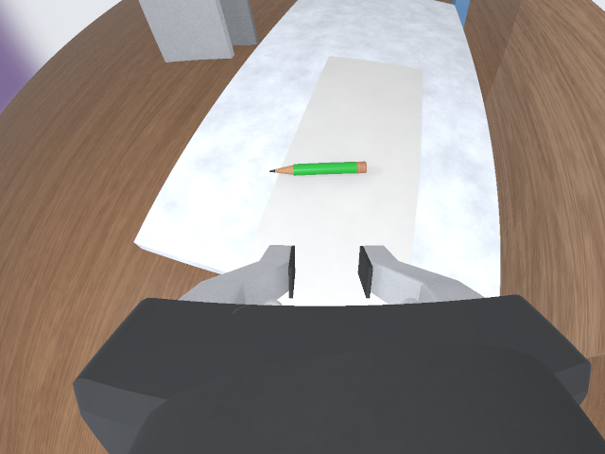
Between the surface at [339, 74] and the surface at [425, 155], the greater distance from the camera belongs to the surface at [339, 74].
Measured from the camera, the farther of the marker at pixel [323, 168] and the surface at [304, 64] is the surface at [304, 64].
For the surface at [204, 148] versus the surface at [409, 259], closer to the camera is the surface at [409, 259].
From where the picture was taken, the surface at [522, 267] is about 61.2 cm away.
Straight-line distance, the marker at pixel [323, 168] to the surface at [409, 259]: 16.9 cm.
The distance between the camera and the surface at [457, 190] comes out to 39.2 cm.
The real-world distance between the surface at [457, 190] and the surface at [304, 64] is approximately 40.2 cm.
